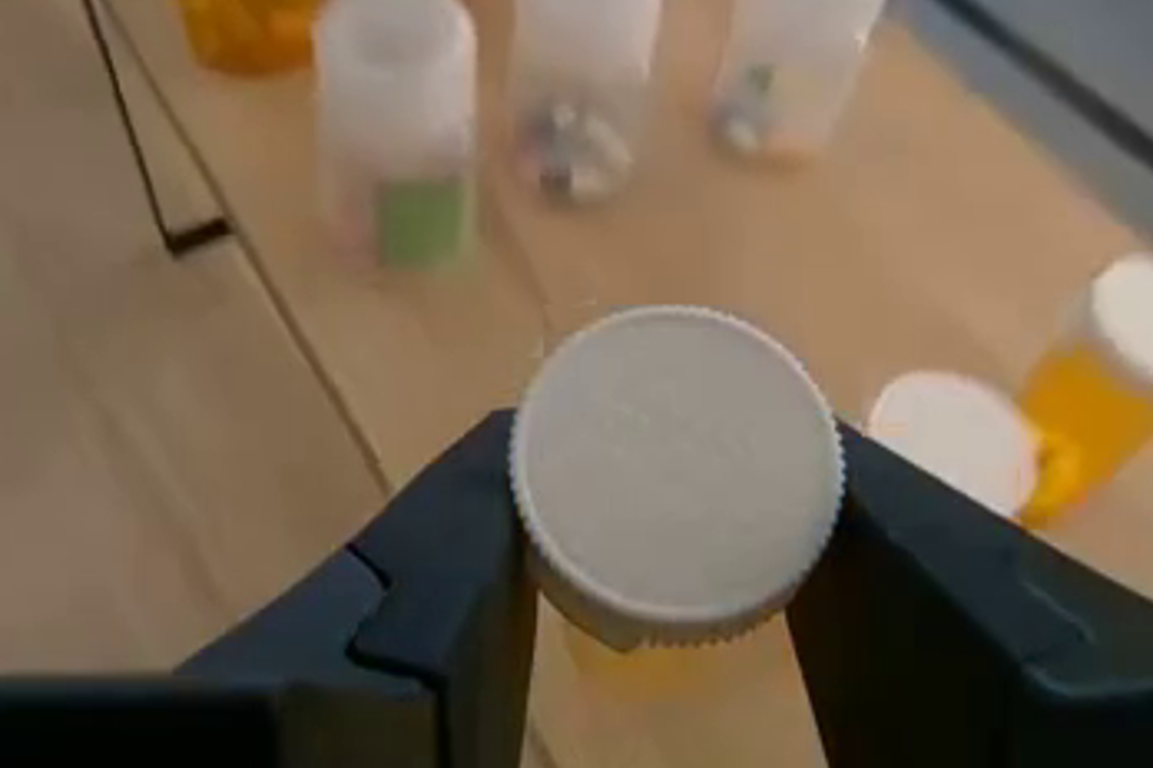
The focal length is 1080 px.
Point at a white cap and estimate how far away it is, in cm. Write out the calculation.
Pixel: (680, 465)
Edges: (645, 310), (710, 638)
Span in the image = sqrt((710 - 645)^2 + (638 - 310)^2) = 334 px
True span ≈ 2.7 cm
Distance from the camera = focal length * true span / span in the image = 1080 * 2.7 / 334 = 8.7 cm
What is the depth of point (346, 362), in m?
0.231
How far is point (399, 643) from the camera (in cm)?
6.1
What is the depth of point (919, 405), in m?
0.163
